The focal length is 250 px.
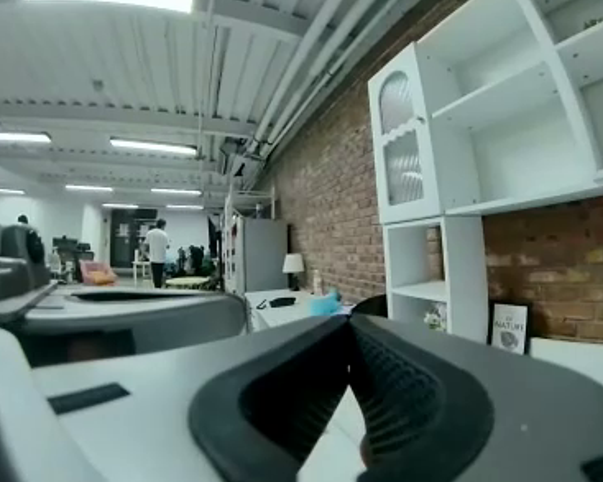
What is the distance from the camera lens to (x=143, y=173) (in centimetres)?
430.2

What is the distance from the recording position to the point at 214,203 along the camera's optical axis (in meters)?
4.739

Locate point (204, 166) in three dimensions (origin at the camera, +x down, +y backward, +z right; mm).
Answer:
(-1289, -4396, -1803)

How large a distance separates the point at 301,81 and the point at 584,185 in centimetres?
215.6

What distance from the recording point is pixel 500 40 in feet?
1.708

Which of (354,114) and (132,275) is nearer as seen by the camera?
(354,114)

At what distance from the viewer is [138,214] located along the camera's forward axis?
4460mm

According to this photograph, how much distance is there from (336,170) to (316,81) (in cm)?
79.7

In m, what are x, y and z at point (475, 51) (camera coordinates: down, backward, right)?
(-0.699, -0.611, 0.632)

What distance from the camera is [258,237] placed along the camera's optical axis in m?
2.814

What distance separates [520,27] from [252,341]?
1093mm

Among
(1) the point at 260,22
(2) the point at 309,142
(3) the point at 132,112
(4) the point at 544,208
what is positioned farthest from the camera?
(3) the point at 132,112

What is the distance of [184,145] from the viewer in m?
3.188

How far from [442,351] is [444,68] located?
1067mm

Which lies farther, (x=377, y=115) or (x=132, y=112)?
(x=132, y=112)

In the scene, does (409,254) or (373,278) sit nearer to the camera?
(409,254)

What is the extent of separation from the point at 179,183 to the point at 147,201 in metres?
0.702

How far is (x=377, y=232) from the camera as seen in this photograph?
4.753 ft

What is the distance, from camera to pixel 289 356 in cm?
7.9

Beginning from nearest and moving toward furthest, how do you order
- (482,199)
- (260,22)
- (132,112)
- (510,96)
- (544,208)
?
1. (510,96)
2. (544,208)
3. (482,199)
4. (260,22)
5. (132,112)

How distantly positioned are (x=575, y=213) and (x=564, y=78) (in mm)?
439

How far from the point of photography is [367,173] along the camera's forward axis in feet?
4.952

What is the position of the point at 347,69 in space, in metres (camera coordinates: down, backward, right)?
(-1.353, -1.661, 0.322)
